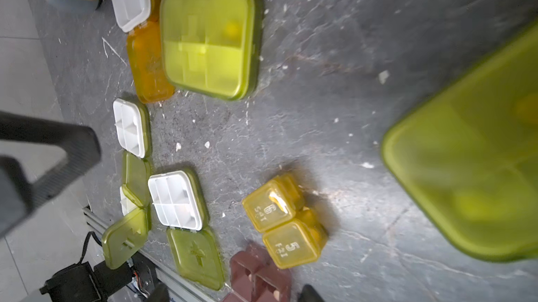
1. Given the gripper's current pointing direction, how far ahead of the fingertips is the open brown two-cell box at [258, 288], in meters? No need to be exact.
Close to 0.08 meters.
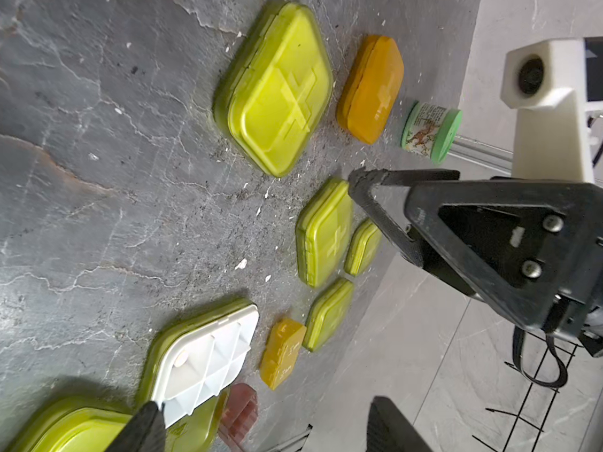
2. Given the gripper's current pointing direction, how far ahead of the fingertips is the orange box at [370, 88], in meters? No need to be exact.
Close to 0.22 meters.
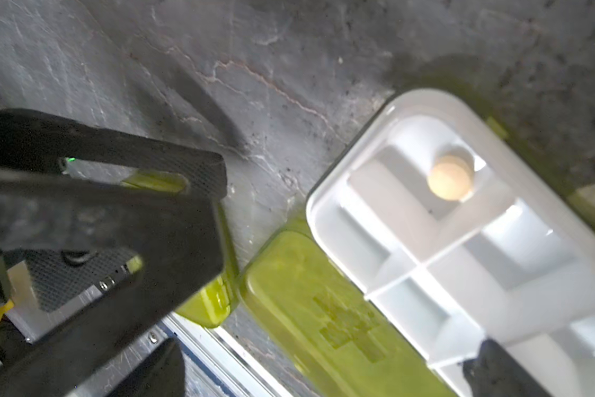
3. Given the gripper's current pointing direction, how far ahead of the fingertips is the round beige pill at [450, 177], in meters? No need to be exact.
Close to 0.02 meters.
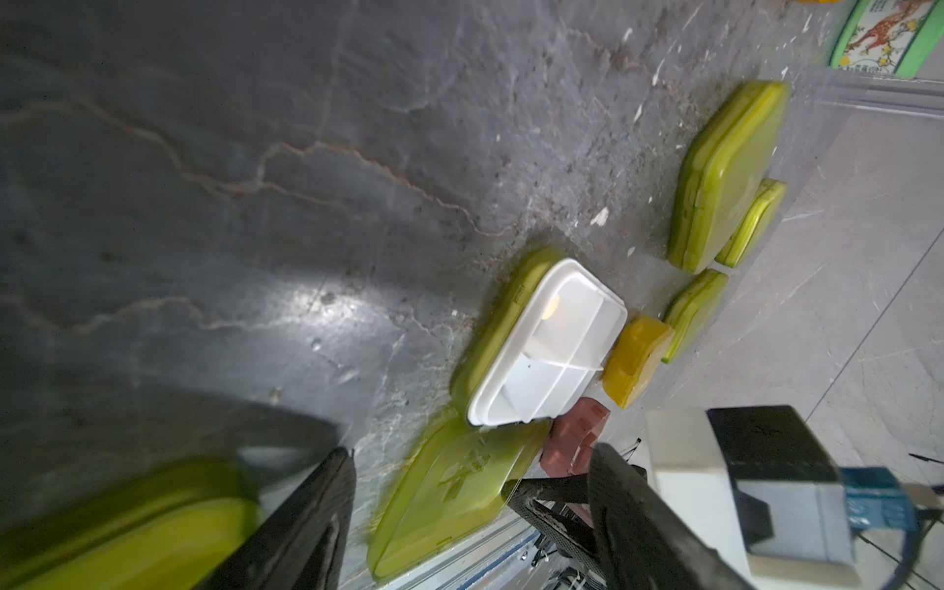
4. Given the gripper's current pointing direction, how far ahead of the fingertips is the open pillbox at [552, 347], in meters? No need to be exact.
Close to 0.04 meters.
